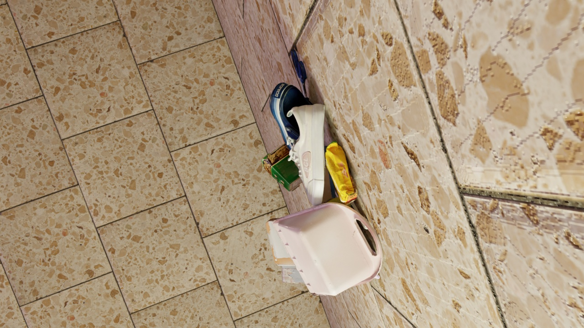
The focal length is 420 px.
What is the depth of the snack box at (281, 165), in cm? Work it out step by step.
Opposite edges: (272, 152), (295, 189)
Actual size across the line of sight ≈ 12.3 cm
Apparent size = √((295 − 272)² + (189 − 152)²) = 44 px
Distance = focal length × actual size / apparent size = 420 × 12.3 / 44 = 117.4 cm
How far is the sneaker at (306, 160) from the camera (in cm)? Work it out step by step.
Opposite edges: (306, 105), (313, 205)
Actual size across the line of sight ≈ 23.2 cm
Apparent size = √((313 − 306)² + (205 − 105)²) = 100 px
Distance = focal length × actual size / apparent size = 420 × 23.2 / 100 = 97.4 cm
